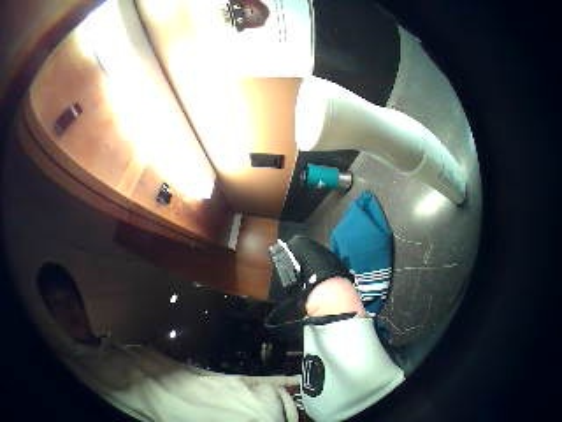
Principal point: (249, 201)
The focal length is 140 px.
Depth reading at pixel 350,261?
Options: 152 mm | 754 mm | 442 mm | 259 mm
259 mm
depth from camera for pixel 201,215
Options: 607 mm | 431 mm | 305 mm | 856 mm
607 mm
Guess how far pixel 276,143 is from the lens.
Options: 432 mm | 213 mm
432 mm
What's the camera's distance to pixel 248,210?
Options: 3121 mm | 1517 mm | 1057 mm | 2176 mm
1057 mm
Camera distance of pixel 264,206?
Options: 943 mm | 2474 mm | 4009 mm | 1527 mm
943 mm
